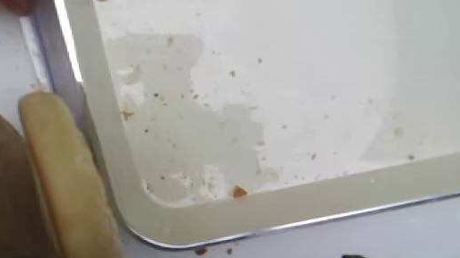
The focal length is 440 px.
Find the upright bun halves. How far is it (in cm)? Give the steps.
Location: (81, 226)
Opposite edges: (49, 232), (112, 213)
Size in the image = √((112 - 49)² + (232 - 213)²) = 66 px
Physical size ≈ 1.7 cm
Depth = focal length · physical size / size in the image = 440 · 1.7 / 66 = 11.3 cm
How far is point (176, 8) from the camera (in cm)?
18.7
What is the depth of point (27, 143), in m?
0.122
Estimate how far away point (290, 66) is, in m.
0.195
